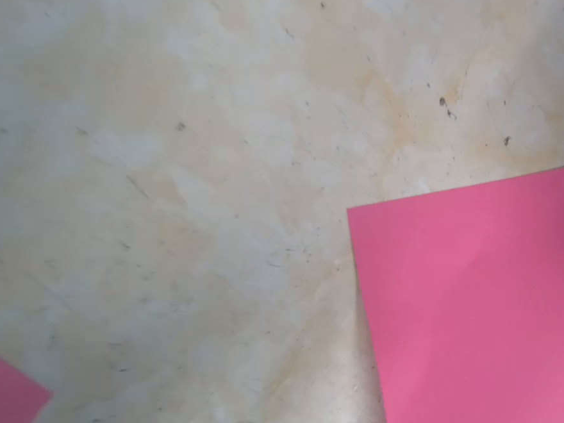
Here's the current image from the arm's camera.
Input: Tell me the distance between the camera and the pink paper triangle near <477, 331>. Report lengths in centimeters.
Output: 18.0
Input: Tell me the distance from the viewpoint to point <166, 34>. Report lengths in centimeters.
Output: 20.2
Input: Checking: how far is point <3, 201> from my camera right now (centimeters)?
Output: 20.0
Input: What is the true 3D distance from point <166, 34> to the pink paper triangle near <477, 331> (centimeters)?
Output: 17.9
Input: Give the depth of point <474, 372> relative to the camera. Report lengths in centimeters.
Output: 17.8
